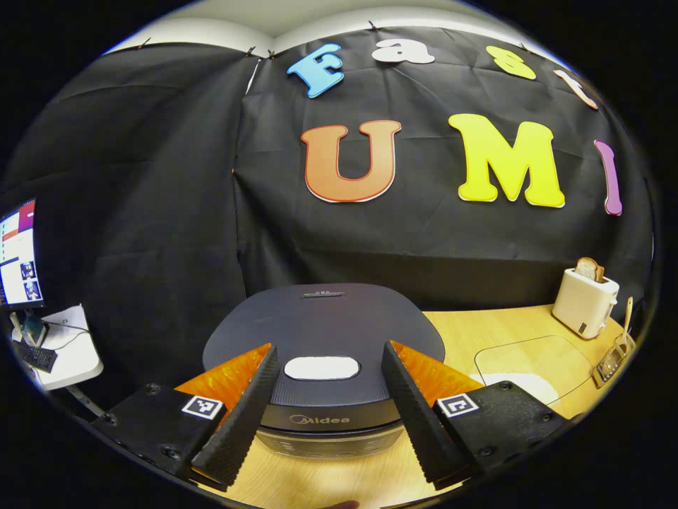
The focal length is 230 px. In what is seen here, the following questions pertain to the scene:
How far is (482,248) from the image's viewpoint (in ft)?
1.650

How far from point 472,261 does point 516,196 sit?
23.9 centimetres

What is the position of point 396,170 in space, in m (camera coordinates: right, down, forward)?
(0.159, -0.264, 0.562)

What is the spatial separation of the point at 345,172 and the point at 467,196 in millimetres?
350

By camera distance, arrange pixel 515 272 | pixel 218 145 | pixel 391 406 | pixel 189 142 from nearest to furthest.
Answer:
pixel 391 406, pixel 515 272, pixel 189 142, pixel 218 145

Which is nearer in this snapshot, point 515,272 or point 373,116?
point 515,272

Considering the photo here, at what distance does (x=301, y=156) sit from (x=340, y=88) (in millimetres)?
341

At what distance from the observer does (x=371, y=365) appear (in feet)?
0.457

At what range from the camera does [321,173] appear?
63.3cm

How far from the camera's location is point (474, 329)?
0.452 m

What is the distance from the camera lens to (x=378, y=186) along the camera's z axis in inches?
22.96

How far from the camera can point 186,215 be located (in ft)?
1.977

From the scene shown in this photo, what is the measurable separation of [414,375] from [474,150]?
617 millimetres

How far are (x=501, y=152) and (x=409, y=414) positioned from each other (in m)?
0.658

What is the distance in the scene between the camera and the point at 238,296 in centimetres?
76.0

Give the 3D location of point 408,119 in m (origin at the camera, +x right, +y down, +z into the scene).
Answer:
(0.207, -0.452, 0.522)

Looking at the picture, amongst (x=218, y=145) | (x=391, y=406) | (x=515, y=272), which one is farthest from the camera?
(x=218, y=145)

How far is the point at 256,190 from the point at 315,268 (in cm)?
36.0

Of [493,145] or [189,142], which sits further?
[189,142]

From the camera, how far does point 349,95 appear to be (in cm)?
58.1

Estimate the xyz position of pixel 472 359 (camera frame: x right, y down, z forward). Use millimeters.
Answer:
(265, 234, 339)

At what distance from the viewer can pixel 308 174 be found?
646 millimetres

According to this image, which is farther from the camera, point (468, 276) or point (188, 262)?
point (188, 262)
